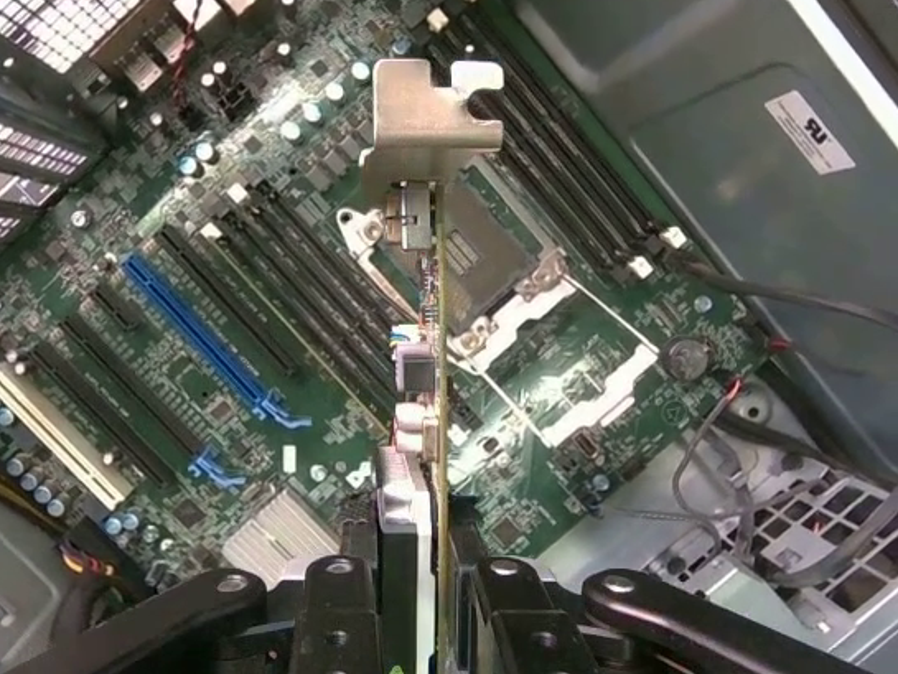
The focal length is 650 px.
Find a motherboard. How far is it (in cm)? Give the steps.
Position in the image: (172, 355)
Endpoints: (107, 533), (571, 90)
Span in the image = √((571 - 107)² + (533 - 90)²) = 642 px
Physical span ≈ 30.4 cm
Depth = focal length · physical span / span in the image = 650 · 30.4 / 642 = 30.8 cm
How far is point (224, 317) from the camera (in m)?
0.306
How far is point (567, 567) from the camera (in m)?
0.339
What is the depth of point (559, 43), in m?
0.292
